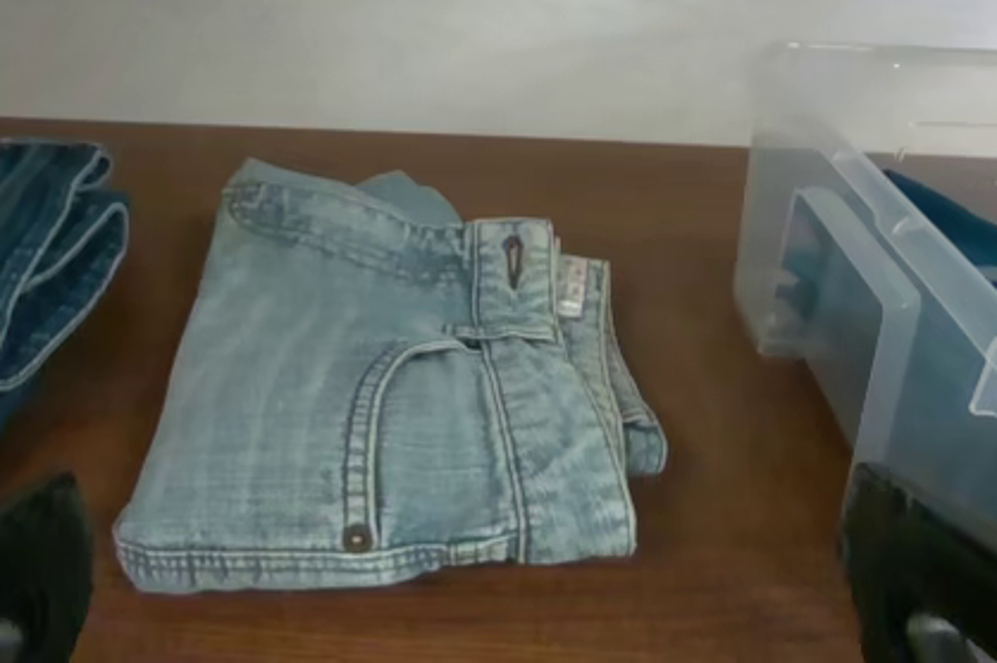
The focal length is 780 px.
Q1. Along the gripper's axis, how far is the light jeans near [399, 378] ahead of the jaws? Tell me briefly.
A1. The light jeans: 18.1 centimeters.

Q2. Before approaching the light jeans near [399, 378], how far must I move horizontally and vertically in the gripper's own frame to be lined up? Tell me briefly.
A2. Go 2.8 centimeters to the left and 11.3 centimeters down.

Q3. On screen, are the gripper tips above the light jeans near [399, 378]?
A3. No.

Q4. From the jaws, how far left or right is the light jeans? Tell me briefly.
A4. I'd say 2.8 centimeters to the left.

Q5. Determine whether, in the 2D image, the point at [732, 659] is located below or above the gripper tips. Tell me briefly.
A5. The point at [732, 659] appears below the gripper tips in the 2D image.

